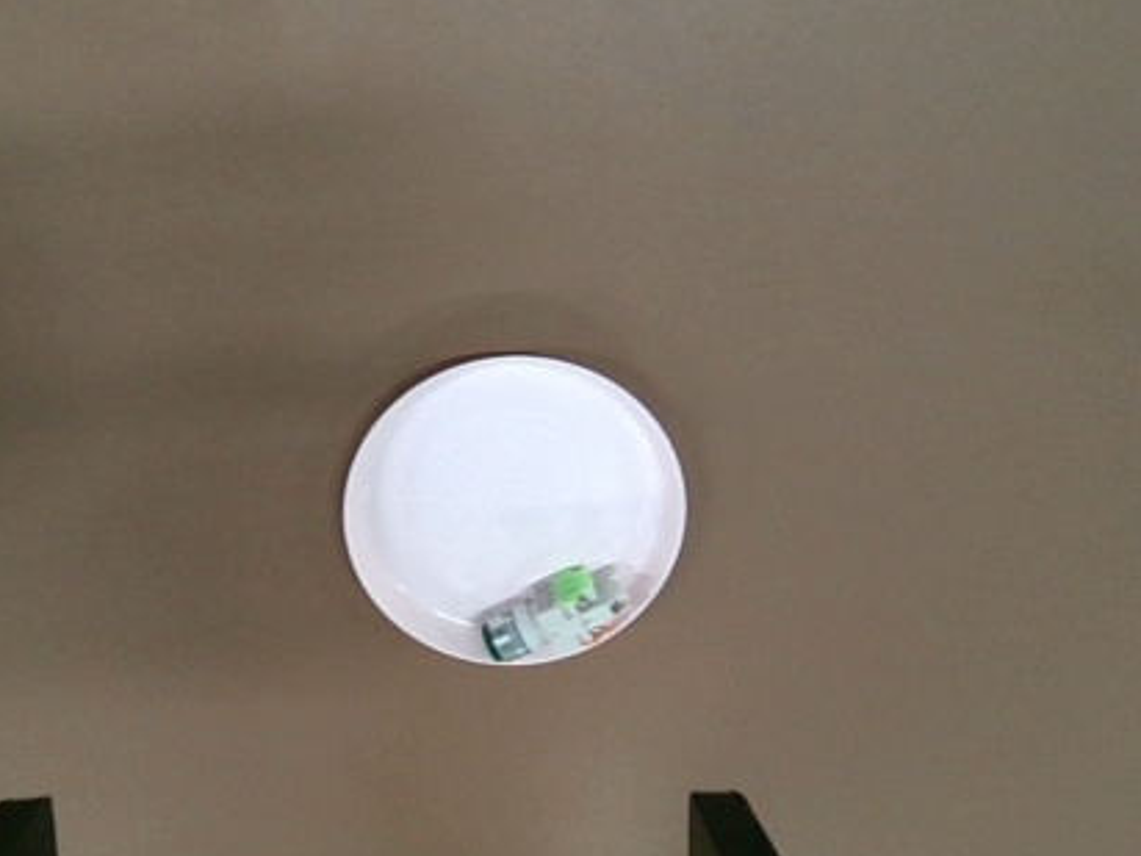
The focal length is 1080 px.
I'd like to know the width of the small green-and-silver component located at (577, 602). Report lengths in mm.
Around 41 mm
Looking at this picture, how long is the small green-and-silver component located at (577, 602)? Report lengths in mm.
Around 84 mm
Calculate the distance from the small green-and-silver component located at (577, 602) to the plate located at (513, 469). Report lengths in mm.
Around 80 mm
